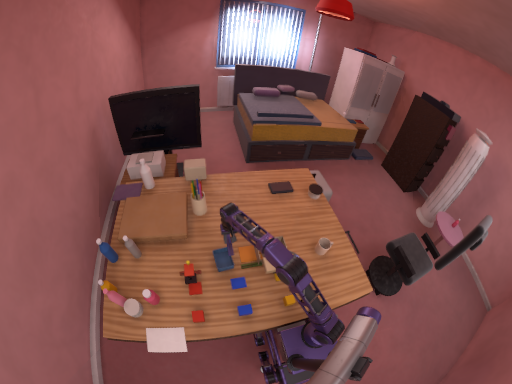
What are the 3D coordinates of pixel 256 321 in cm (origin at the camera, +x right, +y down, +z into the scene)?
(0.3, 69.4, 91.8)

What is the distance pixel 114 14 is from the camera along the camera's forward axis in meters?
1.480

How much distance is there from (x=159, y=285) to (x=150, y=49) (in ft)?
14.084

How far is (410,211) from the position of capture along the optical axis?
2727mm

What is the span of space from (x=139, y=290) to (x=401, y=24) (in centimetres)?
570.8

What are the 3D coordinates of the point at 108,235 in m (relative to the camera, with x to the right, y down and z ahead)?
(-1.720, 0.507, 1.856)

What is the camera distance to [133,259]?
1.056 metres

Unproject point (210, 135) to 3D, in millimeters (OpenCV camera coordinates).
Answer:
(-839, -1042, 3528)

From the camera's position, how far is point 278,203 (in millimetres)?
1533

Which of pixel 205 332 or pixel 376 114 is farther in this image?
pixel 376 114

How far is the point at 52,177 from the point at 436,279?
14.786 feet

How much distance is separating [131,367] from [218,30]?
5106mm

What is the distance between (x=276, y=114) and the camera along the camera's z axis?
2.735 meters

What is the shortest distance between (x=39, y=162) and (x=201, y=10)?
3823 mm

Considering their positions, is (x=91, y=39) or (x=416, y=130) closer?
(x=91, y=39)

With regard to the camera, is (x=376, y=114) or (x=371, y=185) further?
(x=376, y=114)

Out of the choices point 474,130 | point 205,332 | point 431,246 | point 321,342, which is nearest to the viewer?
point 321,342

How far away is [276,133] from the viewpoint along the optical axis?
2.816m

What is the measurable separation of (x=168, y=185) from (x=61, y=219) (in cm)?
105.3

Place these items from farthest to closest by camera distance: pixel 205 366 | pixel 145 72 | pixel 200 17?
pixel 145 72 > pixel 200 17 > pixel 205 366

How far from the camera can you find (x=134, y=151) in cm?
226.6

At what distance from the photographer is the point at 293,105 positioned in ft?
10.593

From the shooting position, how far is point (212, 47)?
10.889 ft
